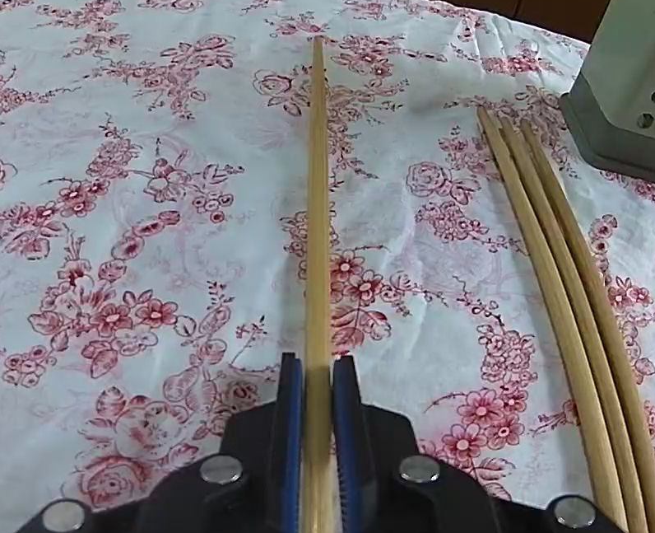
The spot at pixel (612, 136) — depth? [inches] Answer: The camera is separated from the spot at pixel (612, 136) by 7.8 inches.
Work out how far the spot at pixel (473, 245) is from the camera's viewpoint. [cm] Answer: The camera sees the spot at pixel (473, 245) at a depth of 16.6 centimeters.
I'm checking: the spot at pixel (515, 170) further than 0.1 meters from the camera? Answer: yes
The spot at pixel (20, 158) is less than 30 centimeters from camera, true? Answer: yes
